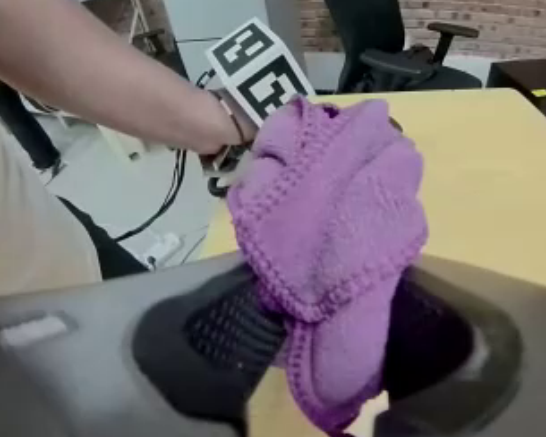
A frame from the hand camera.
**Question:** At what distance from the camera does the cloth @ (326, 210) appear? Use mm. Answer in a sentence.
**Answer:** The cloth @ (326, 210) has a depth from the camera of 87 mm.

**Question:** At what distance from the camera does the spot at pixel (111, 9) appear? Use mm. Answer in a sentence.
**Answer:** Measured from the camera, the spot at pixel (111, 9) is 1672 mm away.

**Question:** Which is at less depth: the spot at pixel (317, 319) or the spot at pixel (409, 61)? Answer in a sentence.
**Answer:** Of the spot at pixel (317, 319) and the spot at pixel (409, 61), the lower depth value goes to the spot at pixel (317, 319).

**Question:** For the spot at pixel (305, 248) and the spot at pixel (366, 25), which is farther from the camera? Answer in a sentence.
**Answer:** Of the spot at pixel (305, 248) and the spot at pixel (366, 25), the one farther from the camera is the spot at pixel (366, 25).

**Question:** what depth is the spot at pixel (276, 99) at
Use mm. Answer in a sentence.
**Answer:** Looking through the camera, the spot at pixel (276, 99) is about 231 mm away.

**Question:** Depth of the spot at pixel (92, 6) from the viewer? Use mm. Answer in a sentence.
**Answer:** The spot at pixel (92, 6) has a depth from the camera of 1690 mm.

